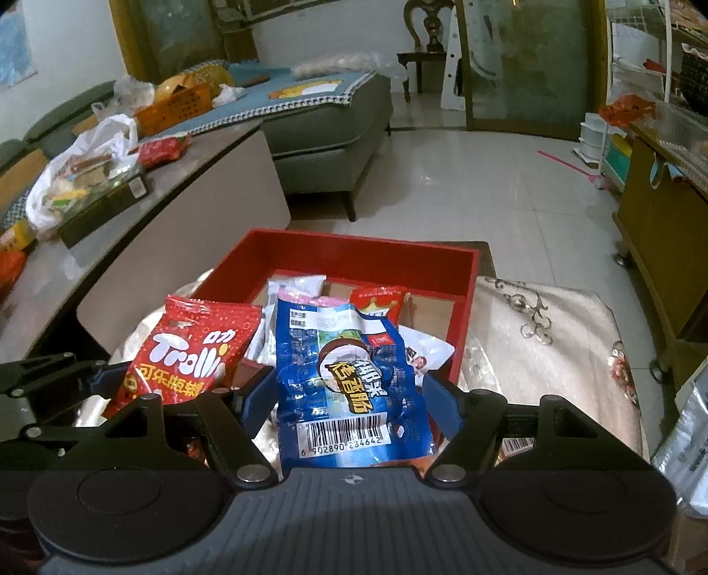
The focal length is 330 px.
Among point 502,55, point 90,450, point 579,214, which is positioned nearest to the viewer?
point 90,450

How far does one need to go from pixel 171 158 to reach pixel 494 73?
163.6 centimetres

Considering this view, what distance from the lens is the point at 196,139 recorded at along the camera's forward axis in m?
0.693

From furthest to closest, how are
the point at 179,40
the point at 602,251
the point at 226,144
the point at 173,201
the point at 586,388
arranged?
the point at 179,40, the point at 602,251, the point at 226,144, the point at 173,201, the point at 586,388

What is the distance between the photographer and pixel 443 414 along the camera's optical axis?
107 mm

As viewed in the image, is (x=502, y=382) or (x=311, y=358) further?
(x=502, y=382)

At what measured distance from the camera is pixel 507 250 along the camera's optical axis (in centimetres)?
82.7

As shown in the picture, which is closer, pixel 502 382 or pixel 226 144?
pixel 502 382

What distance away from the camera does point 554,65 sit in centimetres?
113.3

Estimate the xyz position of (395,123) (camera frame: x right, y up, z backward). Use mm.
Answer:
(259, 1048, -1764)

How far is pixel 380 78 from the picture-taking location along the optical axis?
3.486 ft

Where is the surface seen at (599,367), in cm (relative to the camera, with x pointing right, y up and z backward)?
(25.6, -7.1, -26.6)

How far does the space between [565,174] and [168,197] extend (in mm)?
1382

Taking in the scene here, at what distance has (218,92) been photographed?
989mm

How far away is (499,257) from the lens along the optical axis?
0.812 m

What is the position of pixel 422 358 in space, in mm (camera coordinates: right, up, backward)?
(60, -50, -275)

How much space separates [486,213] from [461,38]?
1.091m

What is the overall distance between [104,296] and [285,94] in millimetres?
720

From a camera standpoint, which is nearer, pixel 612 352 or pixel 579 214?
pixel 612 352

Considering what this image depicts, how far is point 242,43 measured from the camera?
231.4 centimetres

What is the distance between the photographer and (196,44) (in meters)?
1.530

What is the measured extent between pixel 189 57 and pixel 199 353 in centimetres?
245.3

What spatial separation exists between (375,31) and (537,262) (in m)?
2.684
